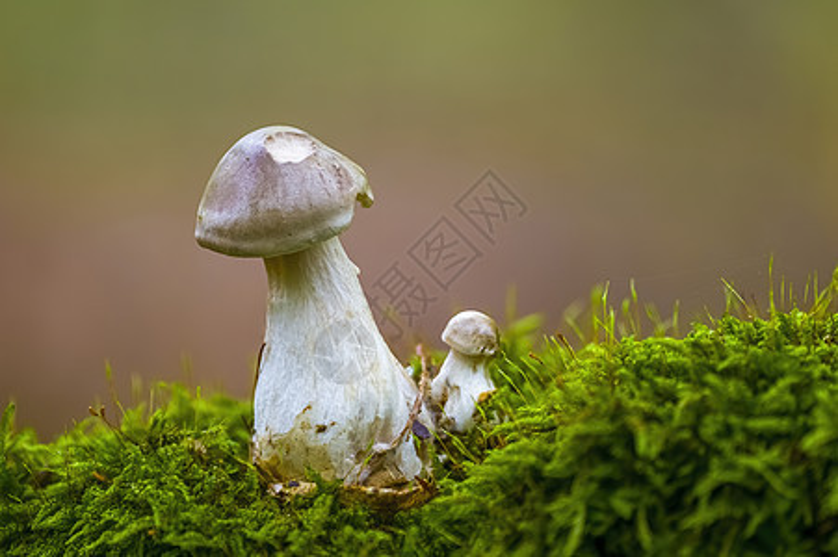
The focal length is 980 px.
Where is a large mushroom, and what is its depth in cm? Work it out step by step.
Pixel: (311, 312)
Opposite edges: (262, 130), (355, 483)
Span in pixels = sqrt((355 - 262)**2 + (483 - 130)**2) = 365 px
Actual span ~ 8.0 cm
Distance from the camera = focal length * actual span / span in pixels = 980 * 8.0 / 365 = 21.5 cm
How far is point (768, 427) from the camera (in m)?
0.158
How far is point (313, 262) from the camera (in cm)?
22.2
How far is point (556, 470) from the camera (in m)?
0.167
